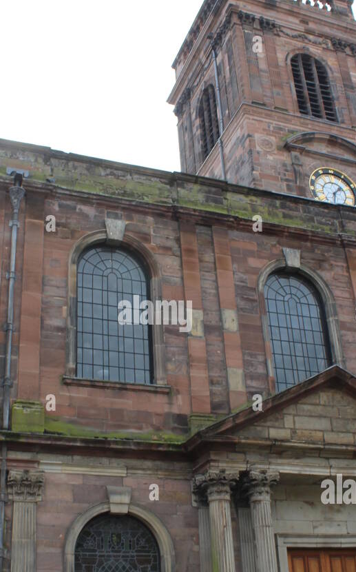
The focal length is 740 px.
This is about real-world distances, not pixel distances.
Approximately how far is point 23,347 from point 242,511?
5.68 metres

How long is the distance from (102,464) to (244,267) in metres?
6.43

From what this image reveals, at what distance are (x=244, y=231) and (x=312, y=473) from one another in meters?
6.64

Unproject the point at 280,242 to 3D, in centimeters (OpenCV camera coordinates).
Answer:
(265, -110, 1943)

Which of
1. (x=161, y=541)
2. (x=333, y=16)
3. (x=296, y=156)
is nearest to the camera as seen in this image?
(x=161, y=541)

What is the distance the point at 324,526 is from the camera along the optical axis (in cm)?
1575

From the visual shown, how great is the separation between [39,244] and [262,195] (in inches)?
252

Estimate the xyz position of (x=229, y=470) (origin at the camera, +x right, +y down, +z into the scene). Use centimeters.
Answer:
(103, 367, 1457)

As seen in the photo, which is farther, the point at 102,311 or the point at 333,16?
the point at 333,16

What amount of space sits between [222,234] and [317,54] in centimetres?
1551

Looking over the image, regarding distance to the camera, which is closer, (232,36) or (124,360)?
(124,360)

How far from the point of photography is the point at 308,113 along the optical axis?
95.3ft

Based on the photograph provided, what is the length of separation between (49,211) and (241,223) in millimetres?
4908

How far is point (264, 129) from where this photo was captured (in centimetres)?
2734

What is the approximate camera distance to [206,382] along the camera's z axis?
1659cm

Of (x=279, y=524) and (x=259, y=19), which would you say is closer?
(x=279, y=524)

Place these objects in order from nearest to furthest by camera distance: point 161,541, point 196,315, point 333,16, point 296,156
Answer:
point 161,541 < point 196,315 < point 296,156 < point 333,16

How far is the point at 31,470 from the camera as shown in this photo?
1418cm

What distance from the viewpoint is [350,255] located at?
20.0 metres

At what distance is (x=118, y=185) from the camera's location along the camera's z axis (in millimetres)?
18489

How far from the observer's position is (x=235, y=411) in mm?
16205

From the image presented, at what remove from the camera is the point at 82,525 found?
46.4 feet

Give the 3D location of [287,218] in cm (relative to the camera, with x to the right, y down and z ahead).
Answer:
(290, -177, 1998)
